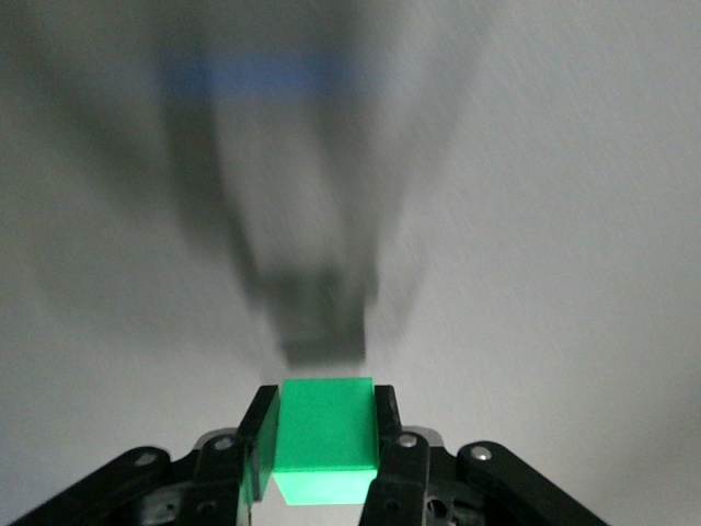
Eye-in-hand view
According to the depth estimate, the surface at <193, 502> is 0.09m from the camera.
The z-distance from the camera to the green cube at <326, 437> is 0.14m.
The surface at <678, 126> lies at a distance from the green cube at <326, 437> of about 0.14m.
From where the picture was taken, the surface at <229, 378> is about 0.19m away.
